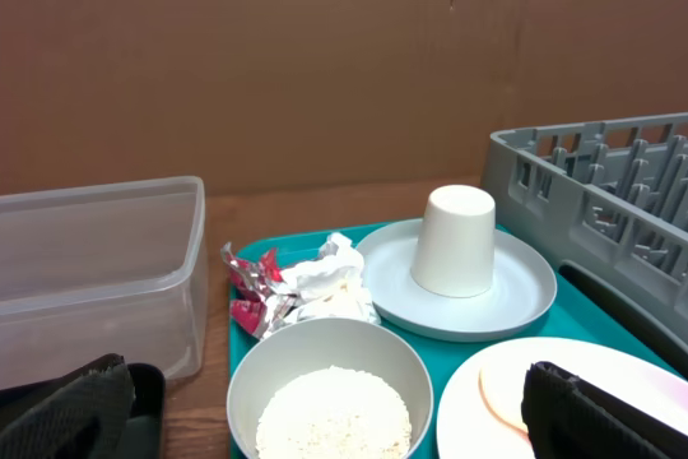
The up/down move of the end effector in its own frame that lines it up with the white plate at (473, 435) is fifteen centimetres down.
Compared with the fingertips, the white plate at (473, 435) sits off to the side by nine centimetres right.
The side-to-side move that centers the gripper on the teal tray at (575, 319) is twenty-one centimetres right.
